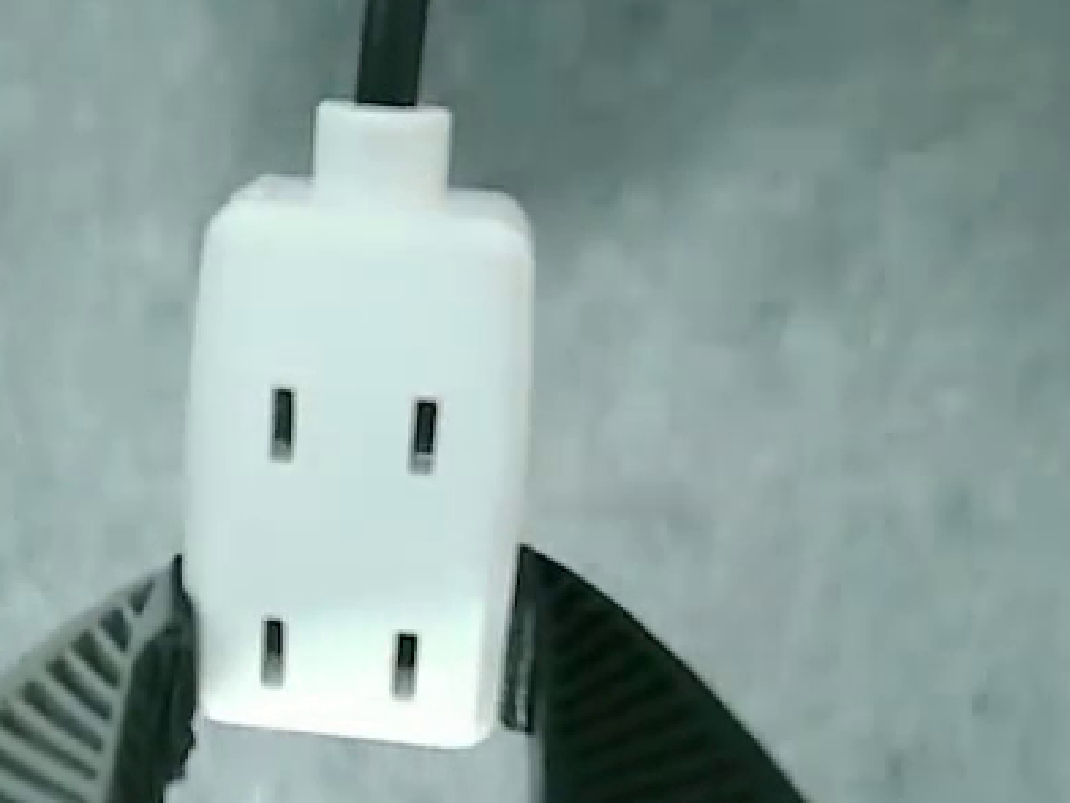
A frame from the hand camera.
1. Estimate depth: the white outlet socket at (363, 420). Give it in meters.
Around 0.109 meters
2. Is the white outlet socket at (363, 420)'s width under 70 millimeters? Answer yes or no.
Yes
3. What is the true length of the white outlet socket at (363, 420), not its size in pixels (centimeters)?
Around 5.9 centimeters
